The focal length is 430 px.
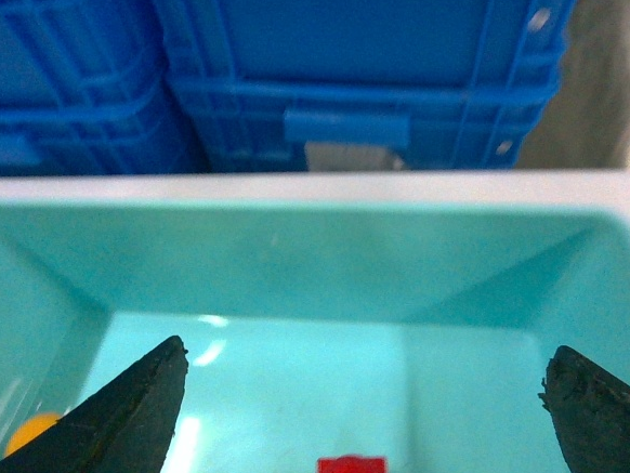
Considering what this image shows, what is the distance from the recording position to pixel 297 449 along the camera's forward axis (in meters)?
0.236

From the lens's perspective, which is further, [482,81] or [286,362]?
[482,81]

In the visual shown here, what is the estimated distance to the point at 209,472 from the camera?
0.233 m

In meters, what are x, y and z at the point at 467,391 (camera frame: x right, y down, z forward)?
(0.089, 0.091, 0.248)

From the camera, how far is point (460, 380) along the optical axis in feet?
0.826

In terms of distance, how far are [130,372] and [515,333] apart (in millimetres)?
242

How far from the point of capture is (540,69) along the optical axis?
0.323 meters

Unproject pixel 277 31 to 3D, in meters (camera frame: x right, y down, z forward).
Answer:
(-0.027, -0.152, 0.328)

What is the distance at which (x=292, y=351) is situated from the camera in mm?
271

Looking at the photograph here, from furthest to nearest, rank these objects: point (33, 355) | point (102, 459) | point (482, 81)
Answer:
1. point (482, 81)
2. point (33, 355)
3. point (102, 459)

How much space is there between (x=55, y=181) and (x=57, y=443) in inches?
15.65

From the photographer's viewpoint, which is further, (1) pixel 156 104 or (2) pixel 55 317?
(1) pixel 156 104

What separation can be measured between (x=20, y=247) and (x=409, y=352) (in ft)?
0.752

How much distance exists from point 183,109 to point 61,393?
26.8 cm

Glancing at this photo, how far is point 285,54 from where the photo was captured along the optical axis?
0.341m

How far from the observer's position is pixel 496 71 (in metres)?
0.324

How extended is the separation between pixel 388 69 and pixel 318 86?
0.056m

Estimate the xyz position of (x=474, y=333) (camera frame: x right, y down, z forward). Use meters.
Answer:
(0.100, 0.061, 0.267)

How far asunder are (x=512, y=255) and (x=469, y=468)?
11.6cm

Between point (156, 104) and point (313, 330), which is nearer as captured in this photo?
point (313, 330)

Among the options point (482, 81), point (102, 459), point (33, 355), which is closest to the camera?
point (102, 459)

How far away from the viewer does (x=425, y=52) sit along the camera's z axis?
0.322 meters

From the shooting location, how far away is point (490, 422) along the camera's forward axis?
0.236 metres
